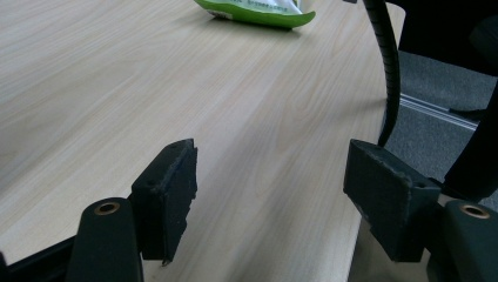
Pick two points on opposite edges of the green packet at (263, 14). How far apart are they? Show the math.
Actual size ≈ 12.2 cm
Edges: (213, 14), (314, 14)
Size in the image = 314 - 213 = 101 px
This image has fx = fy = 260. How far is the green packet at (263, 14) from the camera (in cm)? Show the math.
Depth = focal length · actual size / size in the image = 260 · 12.2 / 101 = 31.4 cm
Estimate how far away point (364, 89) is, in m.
0.257
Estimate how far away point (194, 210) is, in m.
0.166
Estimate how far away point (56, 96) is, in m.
0.221
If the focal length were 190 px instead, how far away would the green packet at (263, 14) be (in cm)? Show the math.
Depth = focal length · actual size / size in the image = 190 · 12.2 / 101 = 23.0 cm
